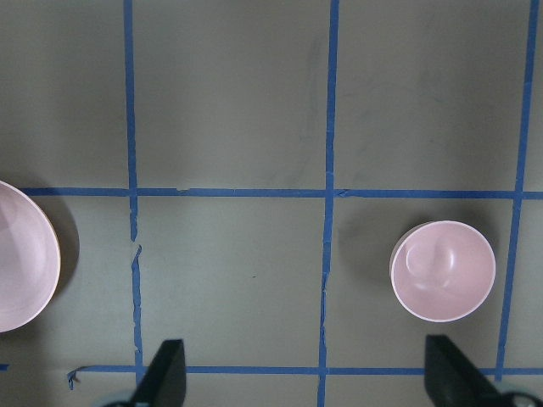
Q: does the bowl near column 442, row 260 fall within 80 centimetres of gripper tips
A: yep
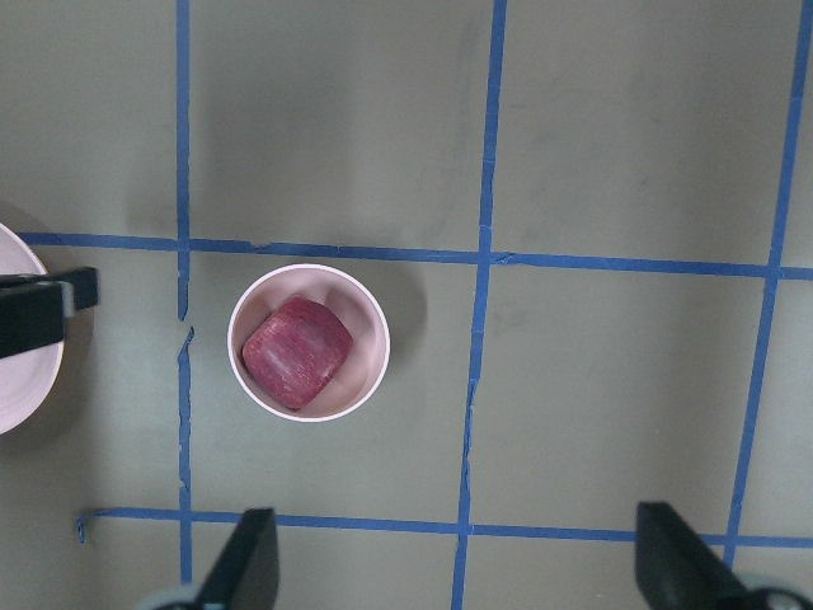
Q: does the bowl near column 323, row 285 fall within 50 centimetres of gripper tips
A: yep
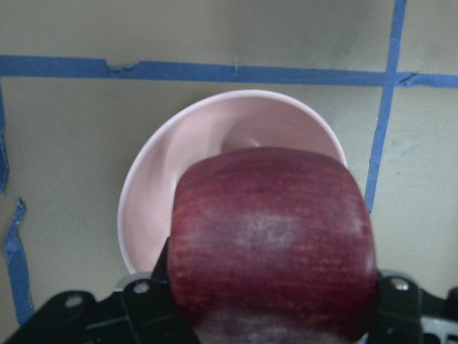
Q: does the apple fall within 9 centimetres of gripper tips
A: yep
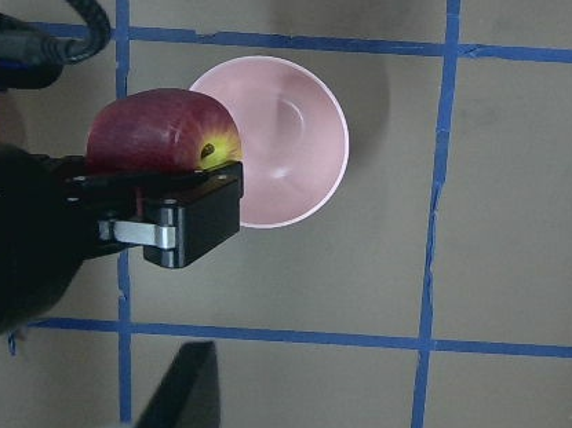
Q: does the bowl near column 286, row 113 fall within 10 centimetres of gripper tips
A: nope
